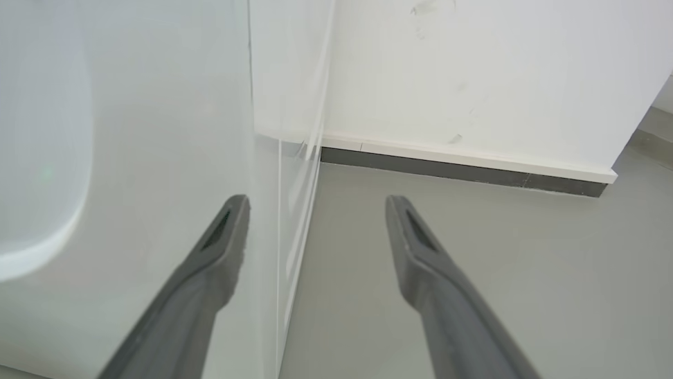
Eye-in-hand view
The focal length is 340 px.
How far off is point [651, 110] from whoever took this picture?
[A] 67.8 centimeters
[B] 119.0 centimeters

[B]

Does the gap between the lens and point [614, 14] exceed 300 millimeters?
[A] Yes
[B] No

[A]

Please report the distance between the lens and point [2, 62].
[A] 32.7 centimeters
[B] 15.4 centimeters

[B]

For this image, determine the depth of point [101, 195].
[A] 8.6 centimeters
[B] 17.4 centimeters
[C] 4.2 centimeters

[B]

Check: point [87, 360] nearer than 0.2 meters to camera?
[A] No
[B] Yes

[A]

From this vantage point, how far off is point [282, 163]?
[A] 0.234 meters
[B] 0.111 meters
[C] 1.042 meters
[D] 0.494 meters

[A]

